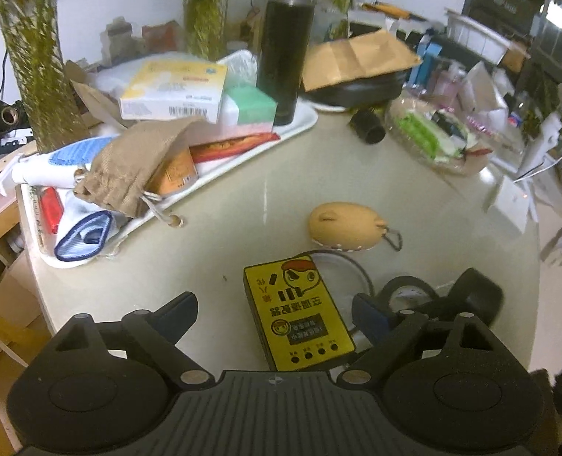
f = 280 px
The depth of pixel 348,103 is 16.5 inches.
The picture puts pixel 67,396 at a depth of 1.5 inches.
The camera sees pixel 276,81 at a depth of 13.3 inches.
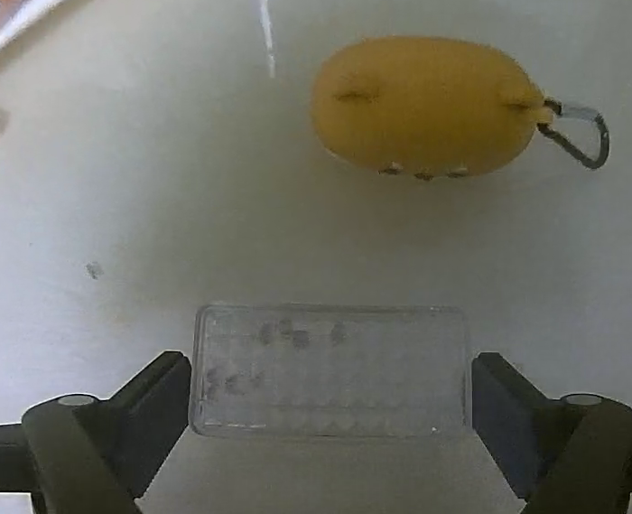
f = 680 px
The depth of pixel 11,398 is 7.6 inches.
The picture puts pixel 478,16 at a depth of 10.1 inches.
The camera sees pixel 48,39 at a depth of 9.7 inches.
